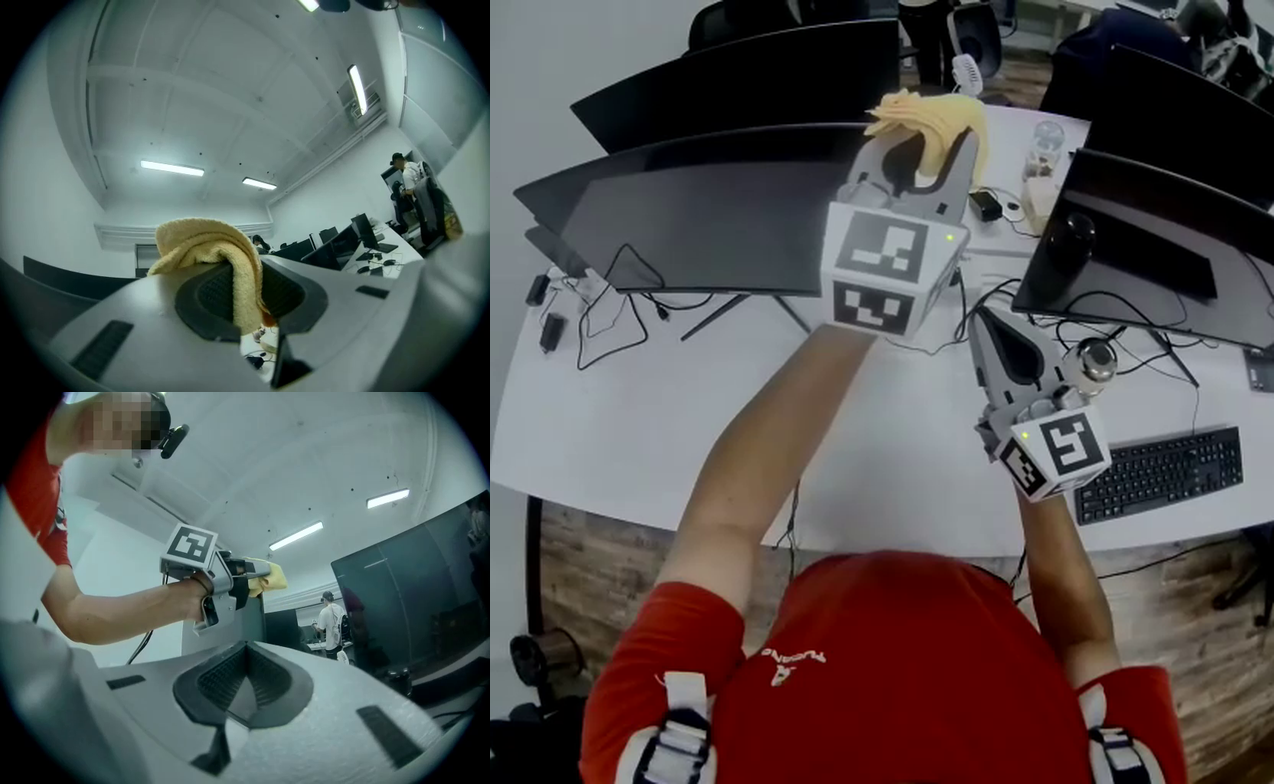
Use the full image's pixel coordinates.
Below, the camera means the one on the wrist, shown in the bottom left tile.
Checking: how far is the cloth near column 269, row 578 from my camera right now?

0.8 ft.

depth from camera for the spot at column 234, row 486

6.0 ft.

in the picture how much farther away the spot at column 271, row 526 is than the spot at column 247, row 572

8.1 ft.

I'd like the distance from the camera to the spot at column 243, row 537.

9.9 ft.

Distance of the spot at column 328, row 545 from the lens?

9.4 ft.

